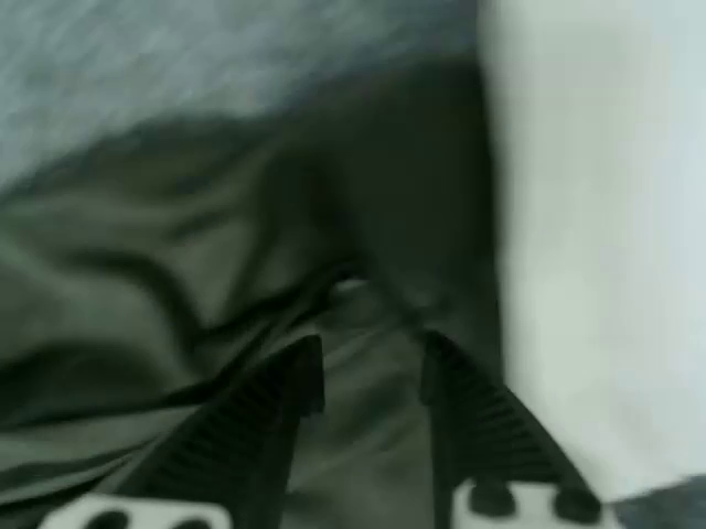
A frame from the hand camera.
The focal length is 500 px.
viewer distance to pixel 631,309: 14.9 cm
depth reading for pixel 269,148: 13.8 cm
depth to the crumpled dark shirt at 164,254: 13.7 cm
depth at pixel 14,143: 14.0 cm
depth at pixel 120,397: 14.3 cm
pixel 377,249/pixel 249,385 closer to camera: pixel 249,385
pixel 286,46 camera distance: 13.1 cm
